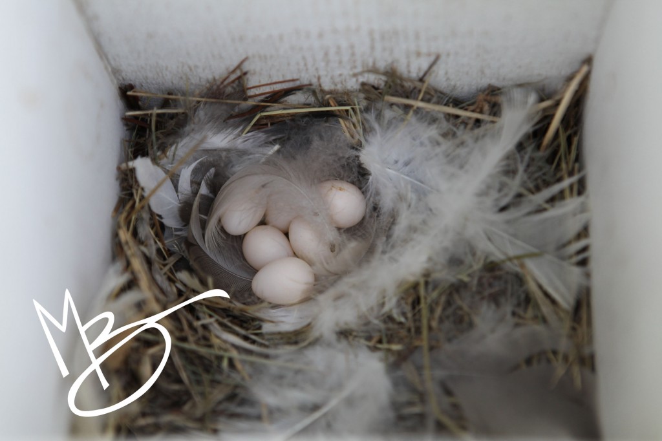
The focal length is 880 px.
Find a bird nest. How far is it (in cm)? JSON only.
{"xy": [391, 334], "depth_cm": 25.8}
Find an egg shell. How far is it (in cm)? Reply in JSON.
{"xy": [284, 281], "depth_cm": 26.6}
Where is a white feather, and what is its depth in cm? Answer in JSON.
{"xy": [161, 193], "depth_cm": 27.3}
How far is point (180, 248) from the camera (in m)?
0.277
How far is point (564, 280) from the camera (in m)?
0.247
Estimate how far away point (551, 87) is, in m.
0.274
